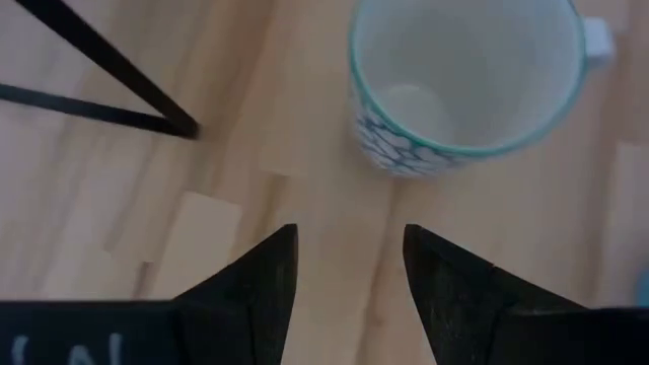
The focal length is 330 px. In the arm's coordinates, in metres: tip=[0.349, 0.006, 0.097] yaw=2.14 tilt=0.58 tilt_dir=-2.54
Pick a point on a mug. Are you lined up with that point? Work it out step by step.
Mug: at (431, 121)
Where the gripper would land: (346, 253)
Offset right in the picture ≈ 0.059 m
Offset up in the picture ≈ 0.088 m
Picture right, in the arm's axes = (cos(yaw), sin(yaw)) = (cos(2.14), sin(2.14)) = (-0.539, 0.842)
Picture up, in the arm's axes = (-sin(yaw), cos(yaw)) = (-0.842, -0.539)
Move = offset right × picture right + offset up × picture up = 0.059 × (-0.539, 0.842) + 0.088 × (-0.842, -0.539) = (-0.106, 0.002) m
Target = tip + move = (0.349, 0.006) + (-0.106, 0.002) = (0.243, 0.008) m
Length of the move = √((-0.106)² + 0.002²) = 0.106 m
Lined up (within 0.02 m)? 0.106 ≥ 0.02, so no
